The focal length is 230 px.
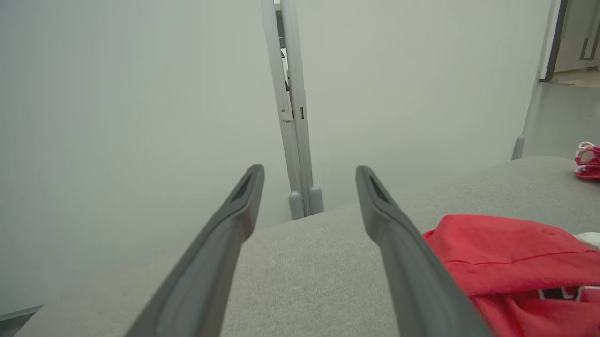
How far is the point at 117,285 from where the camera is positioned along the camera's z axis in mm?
307

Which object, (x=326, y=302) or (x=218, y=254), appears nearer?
(x=218, y=254)

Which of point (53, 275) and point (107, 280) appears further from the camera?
point (53, 275)

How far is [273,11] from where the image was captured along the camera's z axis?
1.759 feet

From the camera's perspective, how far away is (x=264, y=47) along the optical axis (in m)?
0.56

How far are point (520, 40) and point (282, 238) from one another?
3.417 feet

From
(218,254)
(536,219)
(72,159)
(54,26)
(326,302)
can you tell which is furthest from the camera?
(72,159)

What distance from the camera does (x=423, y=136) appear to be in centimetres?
78.7

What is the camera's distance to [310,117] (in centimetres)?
65.1

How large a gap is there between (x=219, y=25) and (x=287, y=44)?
0.537 ft

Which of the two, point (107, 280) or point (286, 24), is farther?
point (286, 24)

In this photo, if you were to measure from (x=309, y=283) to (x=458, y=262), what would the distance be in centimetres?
15.7

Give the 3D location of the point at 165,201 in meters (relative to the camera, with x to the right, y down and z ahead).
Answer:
(-0.372, 0.114, 0.621)

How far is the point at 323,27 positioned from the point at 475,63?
0.55m

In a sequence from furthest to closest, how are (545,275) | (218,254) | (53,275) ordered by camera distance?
(53,275) → (545,275) → (218,254)

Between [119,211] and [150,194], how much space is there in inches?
3.64

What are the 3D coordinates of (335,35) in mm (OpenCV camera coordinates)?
(89, -325, 589)

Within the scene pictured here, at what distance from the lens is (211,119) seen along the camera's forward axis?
1.906 feet

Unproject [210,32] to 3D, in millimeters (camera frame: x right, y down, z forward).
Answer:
(-206, -292, 514)

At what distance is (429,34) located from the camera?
2.160ft

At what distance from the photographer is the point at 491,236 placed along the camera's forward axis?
8.84 inches

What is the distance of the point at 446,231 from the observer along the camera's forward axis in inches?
9.86

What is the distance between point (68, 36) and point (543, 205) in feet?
3.04
